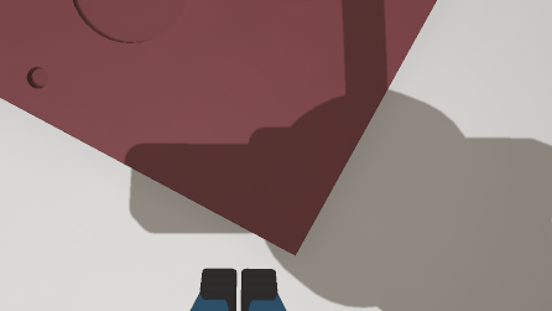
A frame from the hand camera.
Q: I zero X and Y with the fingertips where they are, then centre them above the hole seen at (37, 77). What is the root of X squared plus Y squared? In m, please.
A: 0.105 m
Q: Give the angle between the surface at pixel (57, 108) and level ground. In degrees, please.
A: 0°
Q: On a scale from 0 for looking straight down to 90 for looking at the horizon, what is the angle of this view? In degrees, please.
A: 7°
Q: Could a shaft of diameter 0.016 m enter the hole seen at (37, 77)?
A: No
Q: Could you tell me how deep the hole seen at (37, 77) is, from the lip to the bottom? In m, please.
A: 0.004 m
